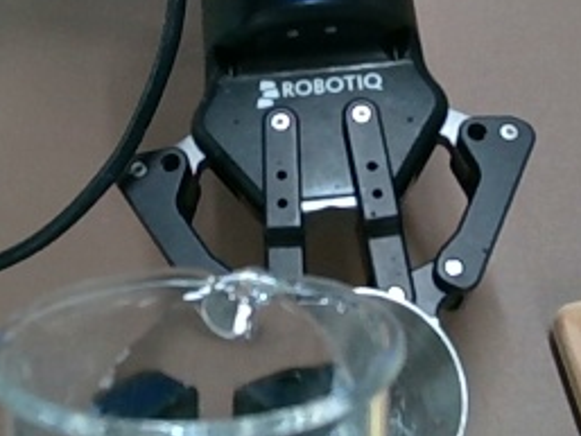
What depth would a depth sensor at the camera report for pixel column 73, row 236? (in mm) Looks like 391 millimeters.
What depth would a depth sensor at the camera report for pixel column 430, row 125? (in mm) Looks like 235 millimeters.
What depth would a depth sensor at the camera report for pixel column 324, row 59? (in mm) Looks like 242 millimeters.
